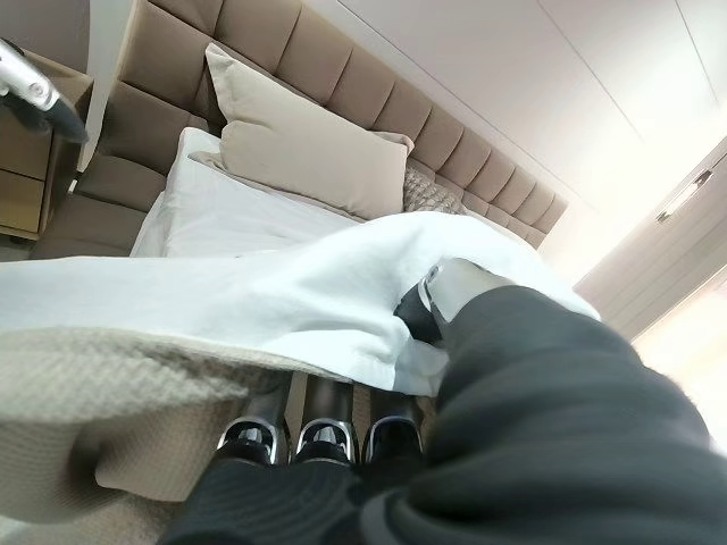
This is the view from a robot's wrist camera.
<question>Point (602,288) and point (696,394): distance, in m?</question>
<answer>0.90</answer>
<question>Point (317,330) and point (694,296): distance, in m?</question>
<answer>3.19</answer>
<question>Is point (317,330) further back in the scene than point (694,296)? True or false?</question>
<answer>False.</answer>
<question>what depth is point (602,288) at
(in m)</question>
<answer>2.74</answer>
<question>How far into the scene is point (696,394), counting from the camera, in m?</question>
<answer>2.40</answer>
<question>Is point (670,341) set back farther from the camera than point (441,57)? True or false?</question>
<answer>True.</answer>
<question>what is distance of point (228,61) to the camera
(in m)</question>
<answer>0.97</answer>
